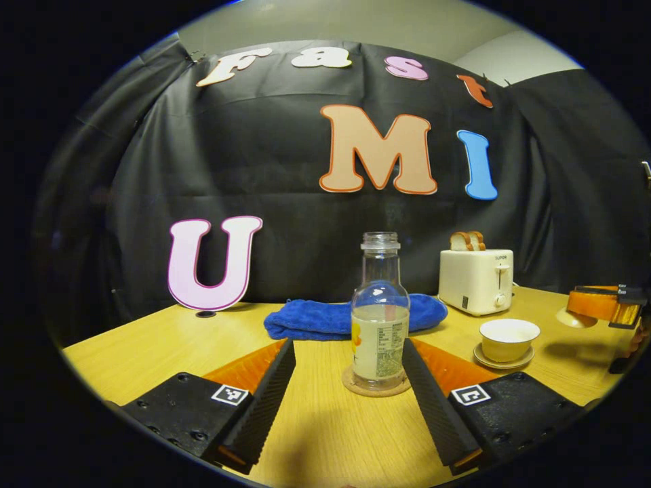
Input: 5.5 inches: is pixel (456, 384) farther than that from the camera?
a: Yes b: No
Output: b
Input: Work out how far pixel (472, 296) is from the camera's viewpoint.
a: 14.7 inches b: 8.1 inches
Output: a
Input: Could you estimate how much farther pixel (445, 168) is from the camera than pixel (382, 340)?
a: 14.4 inches b: 38.7 inches c: 23.6 inches
Output: a
Input: What is the depth value of pixel (178, 200)?
a: 23.1 inches b: 6.4 inches c: 12.2 inches
Output: a
Input: how far is it pixel (456, 384) to pixel (439, 106)
a: 61.3 inches b: 11.5 inches c: 20.0 inches d: 35.0 inches
Output: d
Input: How far is pixel (246, 228) from pixel (382, 340)?
a: 19.5 inches b: 10.3 inches
Output: a
Input: How far is pixel (178, 200) located from pixel (472, 296)?
a: 4.0 inches b: 34.6 inches c: 16.8 inches d: 8.2 inches
Output: b
Input: Report the depth value at pixel (439, 106).
a: 12.3 inches b: 71.0 inches c: 39.6 inches d: 22.1 inches
Output: d
